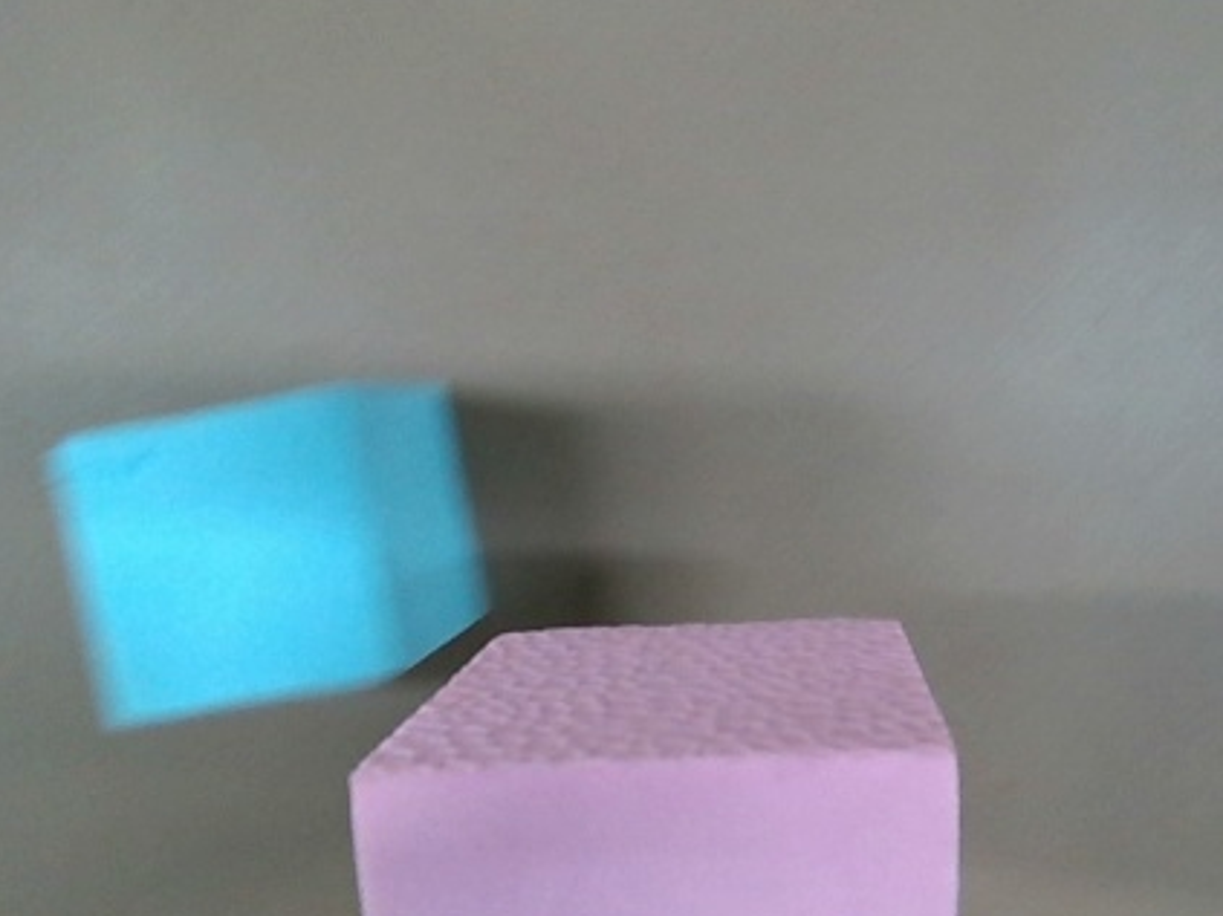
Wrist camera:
**What's the span of the light blue block at (273, 550) along its longest direction?**
Approximately 8.5 centimeters.

**Compare the depth of the light blue block at (273, 550) and the pink block at (657, 853). Which is farther?**
The light blue block.

**Planning a pinch grasp on the light blue block at (273, 550): how wide is it?**
Approximately 5.8 centimeters.

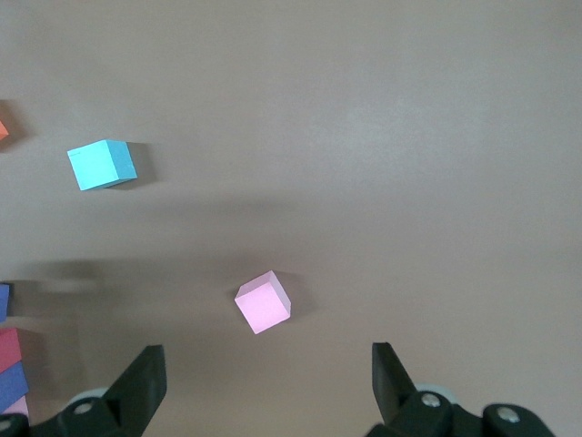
**Compare the depth of the small matte deep-pink foam cube at (264, 302) and the pink block at (23, 405). Which is farther?**
The pink block.

